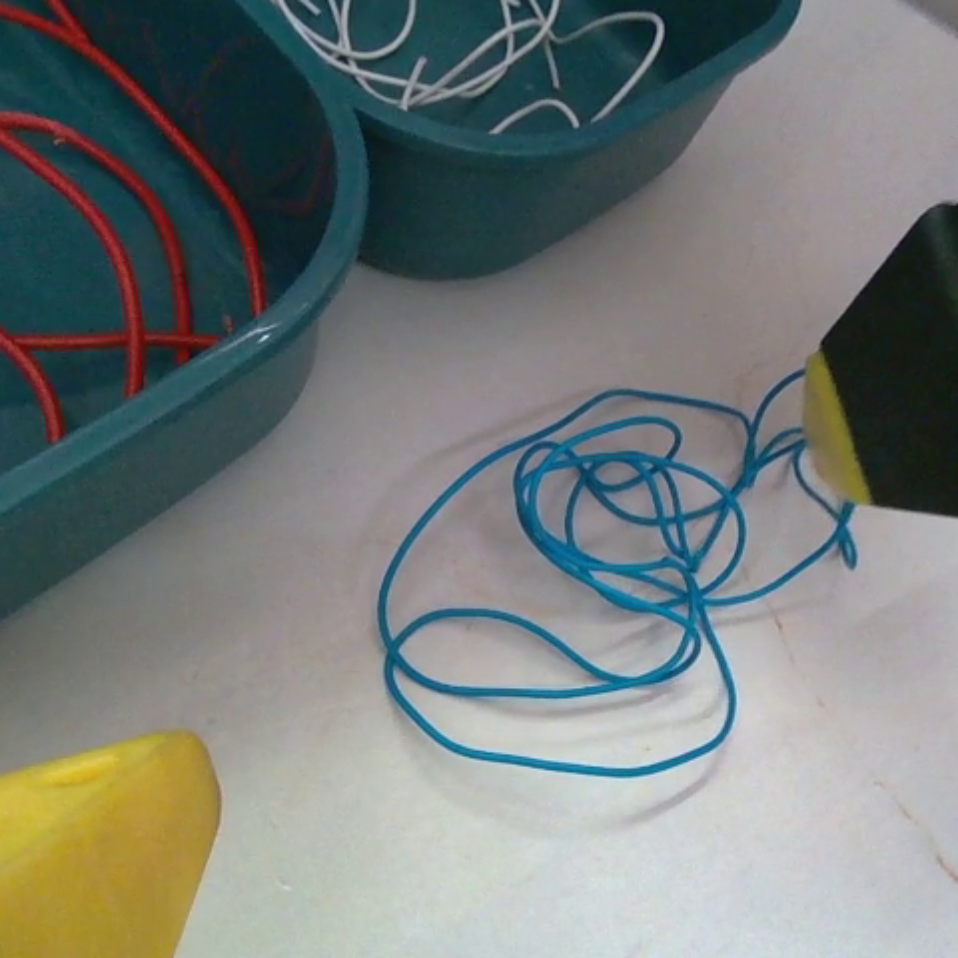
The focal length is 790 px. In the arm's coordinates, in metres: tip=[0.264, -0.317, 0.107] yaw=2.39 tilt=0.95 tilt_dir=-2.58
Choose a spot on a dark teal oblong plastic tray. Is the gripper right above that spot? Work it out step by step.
Dark teal oblong plastic tray: pixel (36, 509)
Going straight down, the gripper lands at: (463, 813)
Error right in the image ≈ -0.075 m
Error up in the image ≈ 0.034 m
Image right, in the arm's axes = (cos(yaw), sin(yaw)) = (cos(2.39), sin(2.39)) = (-0.731, 0.683)
Image up, in the arm's axes = (-sin(yaw), cos(yaw)) = (-0.683, -0.731)
Move = error right * image right + error up * image up = -0.075 * (-0.731, 0.683) + 0.034 * (-0.683, -0.731) = (0.032, -0.076) m
Target = tip + move = (0.264, -0.317) + (0.032, -0.076) = (0.296, -0.393) m
Distance to move = sqrt(0.032^2 + (-0.076)^2) = 0.082 m
Lined up (within 0.02 m)? 0.082 >= 0.02, so no
